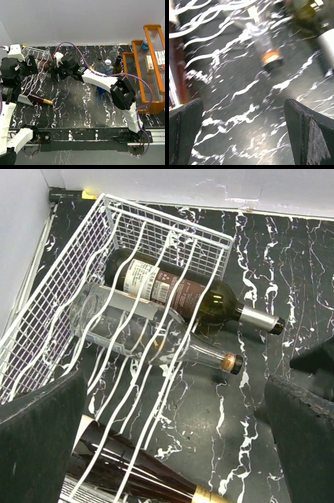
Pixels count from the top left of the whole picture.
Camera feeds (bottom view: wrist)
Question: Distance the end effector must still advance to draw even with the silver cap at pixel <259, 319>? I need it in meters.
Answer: about 0.239 meters

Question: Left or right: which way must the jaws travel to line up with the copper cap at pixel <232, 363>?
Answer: right

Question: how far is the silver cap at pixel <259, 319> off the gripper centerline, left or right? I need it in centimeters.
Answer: right 12.8 centimeters

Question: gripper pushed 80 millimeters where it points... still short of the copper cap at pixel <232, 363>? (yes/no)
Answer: yes

